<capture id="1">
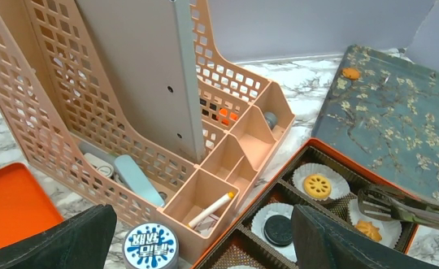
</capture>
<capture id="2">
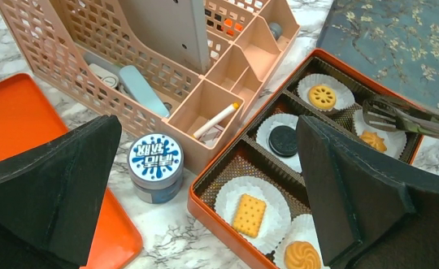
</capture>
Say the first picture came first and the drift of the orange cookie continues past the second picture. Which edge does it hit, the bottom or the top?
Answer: the top
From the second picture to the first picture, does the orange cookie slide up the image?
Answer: no
